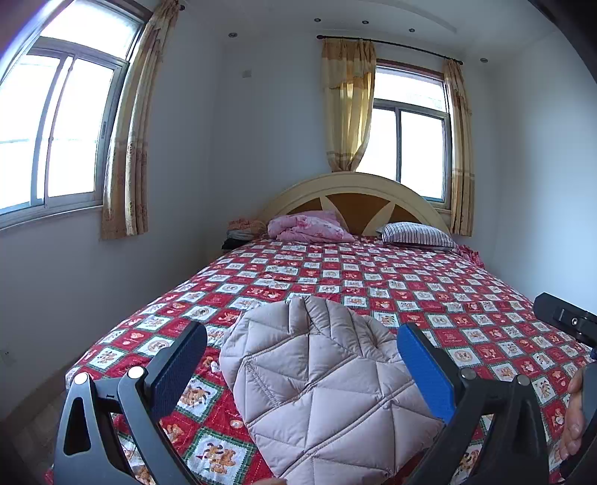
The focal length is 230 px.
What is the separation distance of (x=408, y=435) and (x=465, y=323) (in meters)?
0.579

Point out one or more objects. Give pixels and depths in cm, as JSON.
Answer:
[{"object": "striped pillow", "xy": [418, 234], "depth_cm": 156.7}, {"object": "pale pink-grey quilted jacket", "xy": [317, 392], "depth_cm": 23.1}, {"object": "arched headboard", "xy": [355, 187], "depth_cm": 189.8}]

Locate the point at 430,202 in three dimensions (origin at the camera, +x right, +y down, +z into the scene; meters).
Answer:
(1.254, -0.514, 1.918)

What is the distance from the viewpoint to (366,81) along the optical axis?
1626mm

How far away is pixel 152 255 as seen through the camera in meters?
1.437

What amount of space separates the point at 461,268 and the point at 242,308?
4.205ft

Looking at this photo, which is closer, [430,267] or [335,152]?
[430,267]

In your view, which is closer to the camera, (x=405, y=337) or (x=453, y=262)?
(x=405, y=337)

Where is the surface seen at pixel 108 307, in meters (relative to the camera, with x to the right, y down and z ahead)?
(-1.193, 0.326, 1.031)

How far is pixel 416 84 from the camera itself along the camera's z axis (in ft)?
5.425

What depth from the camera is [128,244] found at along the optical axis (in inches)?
47.28

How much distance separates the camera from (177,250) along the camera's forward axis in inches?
68.82

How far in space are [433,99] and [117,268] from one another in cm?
310.8

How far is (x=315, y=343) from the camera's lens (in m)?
0.301

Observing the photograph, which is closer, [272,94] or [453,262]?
[453,262]

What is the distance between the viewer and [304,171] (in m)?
2.005

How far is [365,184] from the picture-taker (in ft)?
6.153

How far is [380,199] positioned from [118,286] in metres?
2.132
